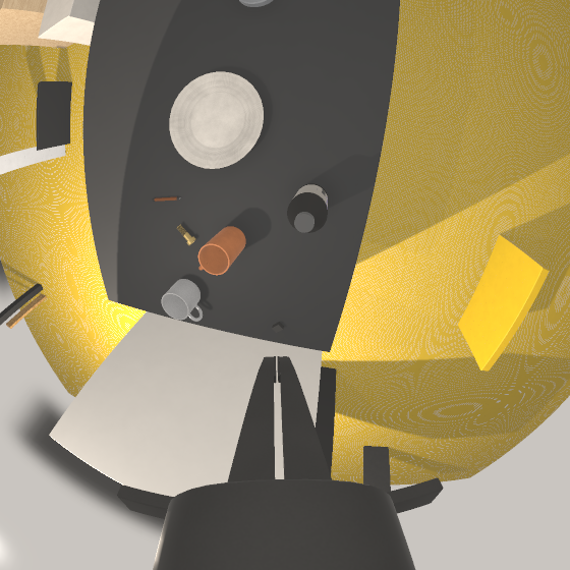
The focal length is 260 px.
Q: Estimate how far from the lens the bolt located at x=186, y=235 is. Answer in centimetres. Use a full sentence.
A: The estimated depth of the bolt located at x=186, y=235 from the camera is 61.0 cm.
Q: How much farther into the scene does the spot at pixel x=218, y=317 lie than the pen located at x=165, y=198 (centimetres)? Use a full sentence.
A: Seen from the camera, the spot at pixel x=218, y=317 lies further off than the pen located at x=165, y=198 by about 17.5 cm.
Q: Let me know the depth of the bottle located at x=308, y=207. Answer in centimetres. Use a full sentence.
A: Relative to the camera, the bottle located at x=308, y=207 sits at a depth of 39.5 cm.
